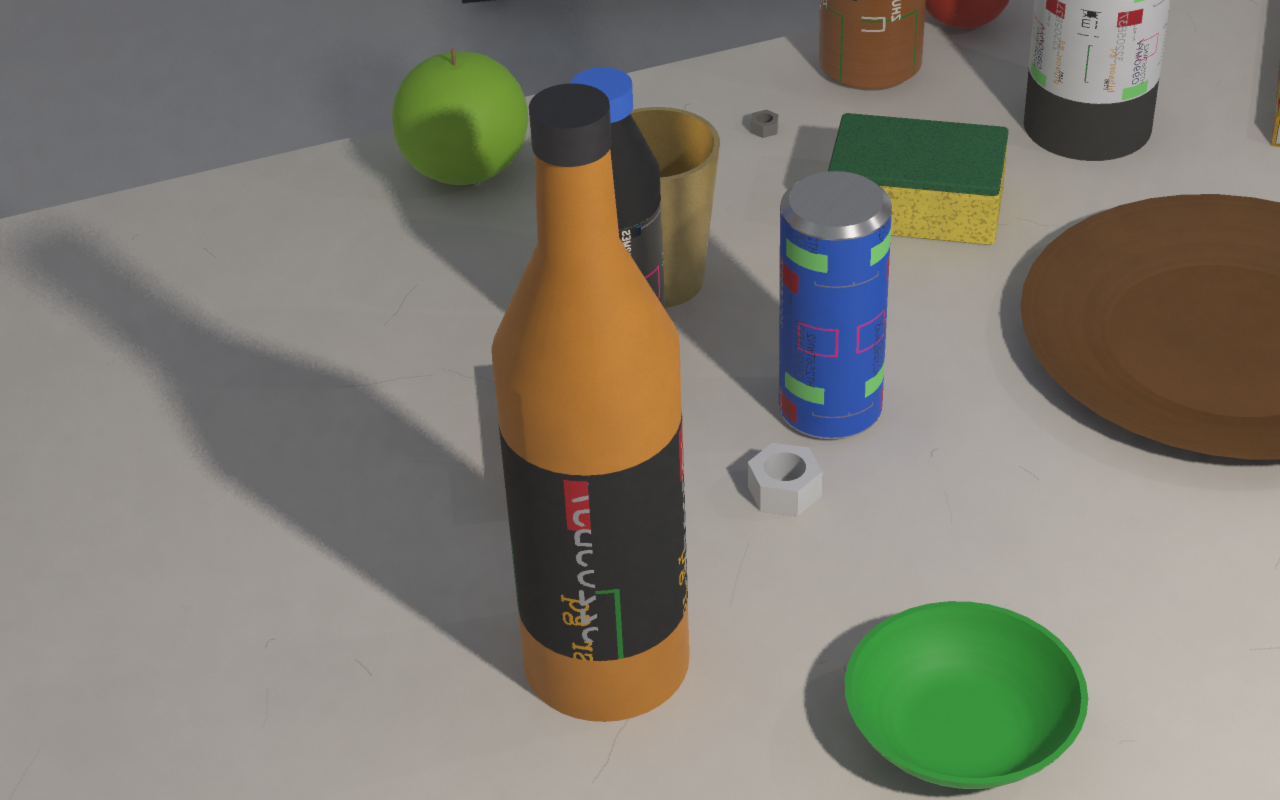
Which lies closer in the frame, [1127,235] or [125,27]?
[1127,235]

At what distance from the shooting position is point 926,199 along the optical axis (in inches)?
47.97

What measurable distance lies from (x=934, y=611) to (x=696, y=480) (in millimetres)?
160

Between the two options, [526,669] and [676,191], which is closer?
[526,669]

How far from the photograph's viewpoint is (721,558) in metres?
1.053

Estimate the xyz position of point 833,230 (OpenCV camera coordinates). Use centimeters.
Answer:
(9.0, -7.9, 102.7)

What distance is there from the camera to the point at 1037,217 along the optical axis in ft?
4.101

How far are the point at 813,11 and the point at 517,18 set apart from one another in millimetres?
430

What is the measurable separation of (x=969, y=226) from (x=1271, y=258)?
165 millimetres

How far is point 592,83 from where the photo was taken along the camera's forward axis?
41.82 inches

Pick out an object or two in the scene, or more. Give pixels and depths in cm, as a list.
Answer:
- nut (764,123): 131.7 cm
- sponge (929,173): 121.7 cm

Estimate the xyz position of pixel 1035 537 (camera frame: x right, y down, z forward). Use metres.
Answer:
(0.190, 0.066, 1.056)

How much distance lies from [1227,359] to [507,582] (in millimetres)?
397

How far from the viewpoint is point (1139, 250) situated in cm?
120.7

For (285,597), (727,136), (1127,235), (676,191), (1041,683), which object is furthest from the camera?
(727,136)

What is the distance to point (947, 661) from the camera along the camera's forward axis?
98.8 cm

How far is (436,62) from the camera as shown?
4.144 feet

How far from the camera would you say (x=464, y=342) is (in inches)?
46.61
